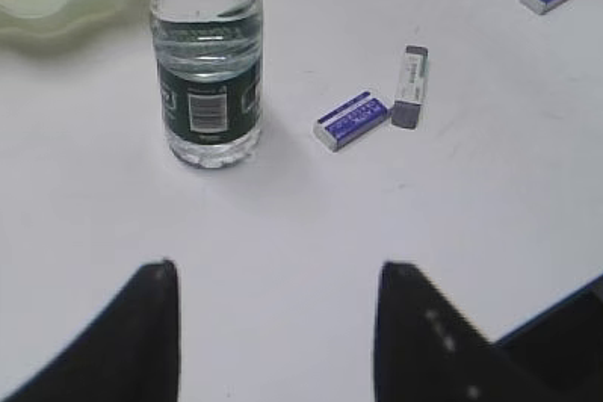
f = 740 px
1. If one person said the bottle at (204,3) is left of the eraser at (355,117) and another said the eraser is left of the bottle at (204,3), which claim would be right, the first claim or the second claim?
the first claim
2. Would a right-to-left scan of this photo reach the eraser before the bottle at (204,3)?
yes
